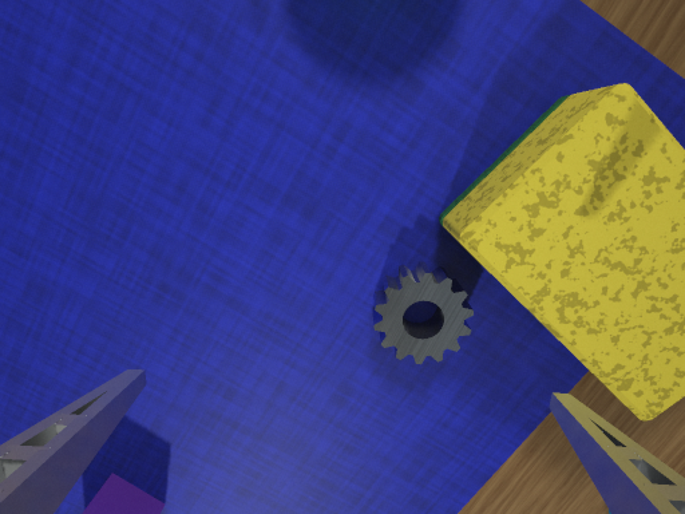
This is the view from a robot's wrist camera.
### What's the distance to the sponge seen at [592, 238] from the camera position?
I'd say 11.6 cm.

### What's the distance to point [606, 47] from the camera position?
I'd say 13.3 cm.

### What's the distance to point [462, 159] from the camera position?
I'd say 14.5 cm.

### What's the distance to the gear seen at [430, 329] from the camera position?
I'd say 15.4 cm.

### What's the distance to point [181, 396] from the camera position?
I'd say 17.7 cm.

### What's the distance to point [276, 277] from the camera position?
I'd say 16.0 cm.

### Estimate the depth separation of point [450, 408] relative to point [66, 450].
Around 10.0 cm, I think.

### How far away from the viewer does point [107, 158] sit?
The depth is 14.9 cm.

